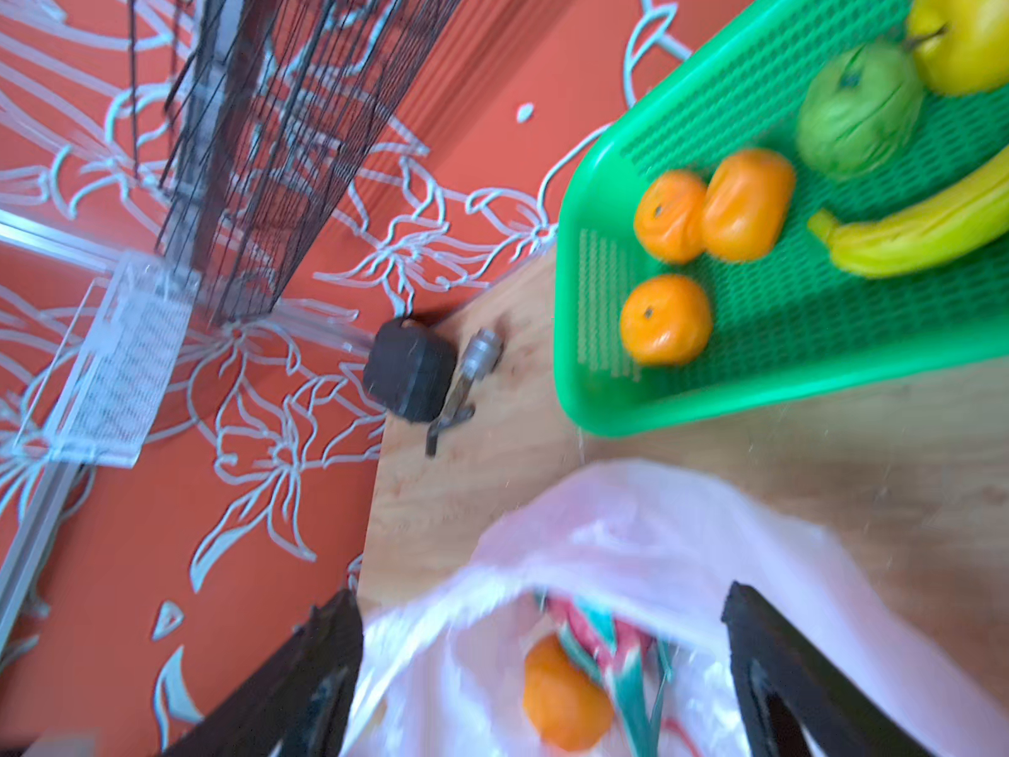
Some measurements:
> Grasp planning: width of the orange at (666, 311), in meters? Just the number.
0.072
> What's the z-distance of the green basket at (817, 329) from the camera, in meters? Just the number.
0.296
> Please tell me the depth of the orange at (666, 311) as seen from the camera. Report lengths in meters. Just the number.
0.336
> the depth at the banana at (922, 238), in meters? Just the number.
0.240
